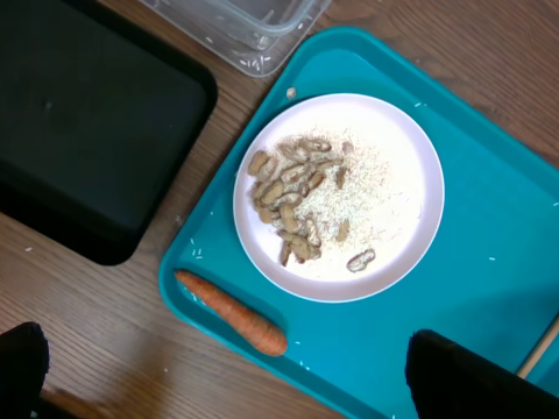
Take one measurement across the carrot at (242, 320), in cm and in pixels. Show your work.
Actual size: about 12.6 cm
Edges: (175, 273), (284, 350)
Apparent size = sqrt((284 - 175)^2 + (350 - 273)^2) = 133 px
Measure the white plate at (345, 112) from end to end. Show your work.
Actual size: about 18.7 cm
Edges: (234, 198), (443, 198)
Apparent size = 443 - 234 = 209 px
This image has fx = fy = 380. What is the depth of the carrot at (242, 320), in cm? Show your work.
Depth = focal length * actual size / apparent size = 380 * 12.6 / 133 = 36.0 cm
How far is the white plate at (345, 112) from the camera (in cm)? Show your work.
Depth = focal length * actual size / apparent size = 380 * 18.7 / 209 = 34.0 cm
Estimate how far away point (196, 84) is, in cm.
33.2
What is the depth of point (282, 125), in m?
0.331
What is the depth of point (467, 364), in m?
0.074
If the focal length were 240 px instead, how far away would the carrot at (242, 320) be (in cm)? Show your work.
Depth = focal length * actual size / apparent size = 240 * 12.6 / 133 = 22.7 cm
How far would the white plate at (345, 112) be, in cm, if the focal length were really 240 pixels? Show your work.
Depth = focal length * actual size / apparent size = 240 * 18.7 / 209 = 21.5 cm
